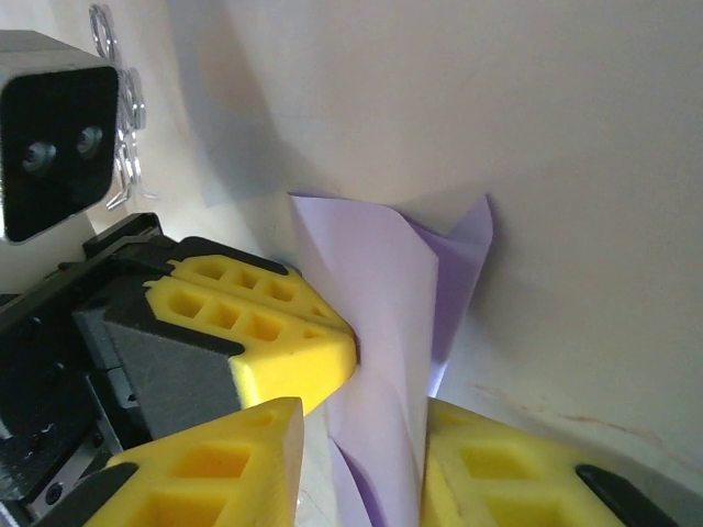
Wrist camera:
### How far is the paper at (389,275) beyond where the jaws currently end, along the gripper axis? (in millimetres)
26 mm

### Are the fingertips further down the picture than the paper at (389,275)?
yes

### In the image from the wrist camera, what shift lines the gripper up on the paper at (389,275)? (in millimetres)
8 mm to the right, then 22 mm up

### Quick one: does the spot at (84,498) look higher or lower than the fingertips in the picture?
lower

